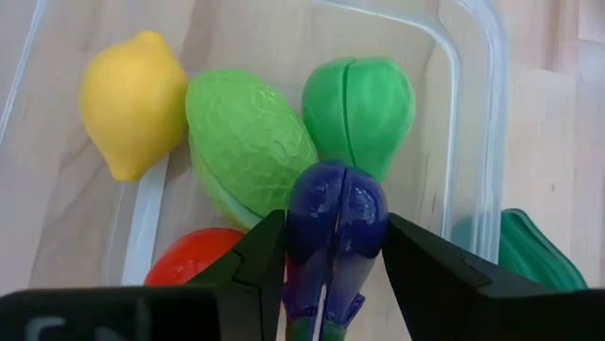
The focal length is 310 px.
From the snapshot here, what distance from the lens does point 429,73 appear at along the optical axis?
0.582 feet

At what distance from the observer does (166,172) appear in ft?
0.503

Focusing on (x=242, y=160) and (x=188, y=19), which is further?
(x=188, y=19)

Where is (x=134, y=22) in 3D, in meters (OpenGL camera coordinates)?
(-0.088, 0.080, -0.162)

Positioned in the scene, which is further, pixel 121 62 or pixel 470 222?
pixel 470 222

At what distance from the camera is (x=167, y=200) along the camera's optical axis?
15.2cm

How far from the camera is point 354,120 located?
11.8 centimetres

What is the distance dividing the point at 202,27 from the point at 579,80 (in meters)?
0.229

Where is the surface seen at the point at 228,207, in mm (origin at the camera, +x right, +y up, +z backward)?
(-29, -14, -126)

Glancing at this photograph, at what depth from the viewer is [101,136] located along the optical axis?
0.119 metres

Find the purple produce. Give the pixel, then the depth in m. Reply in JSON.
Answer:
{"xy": [335, 227], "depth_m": 0.085}

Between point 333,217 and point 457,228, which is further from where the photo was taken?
point 457,228

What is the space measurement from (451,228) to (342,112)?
3.88 inches

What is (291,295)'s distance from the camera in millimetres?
97

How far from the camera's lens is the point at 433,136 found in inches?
6.80

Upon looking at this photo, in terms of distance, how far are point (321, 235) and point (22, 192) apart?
0.497ft

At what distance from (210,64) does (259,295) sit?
13.6 cm

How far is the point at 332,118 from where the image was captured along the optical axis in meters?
0.120
